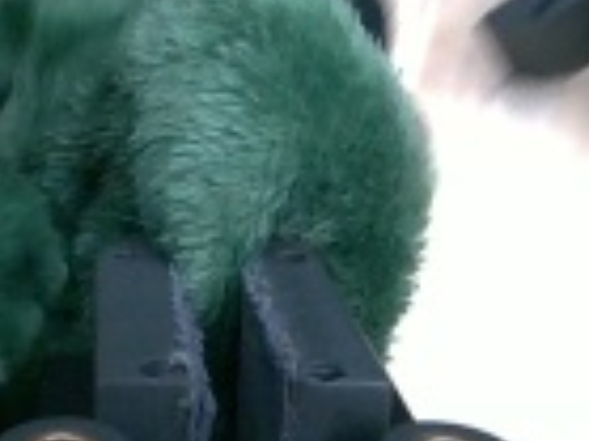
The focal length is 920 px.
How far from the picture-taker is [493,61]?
0.682 ft

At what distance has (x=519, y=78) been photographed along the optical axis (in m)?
0.206

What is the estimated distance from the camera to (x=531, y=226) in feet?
0.597

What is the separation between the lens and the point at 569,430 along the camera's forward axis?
15.7 cm

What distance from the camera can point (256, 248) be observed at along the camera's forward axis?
0.099 m

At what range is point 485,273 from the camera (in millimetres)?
173

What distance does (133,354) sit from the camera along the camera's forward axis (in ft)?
0.259

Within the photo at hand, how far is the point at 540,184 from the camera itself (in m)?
0.189
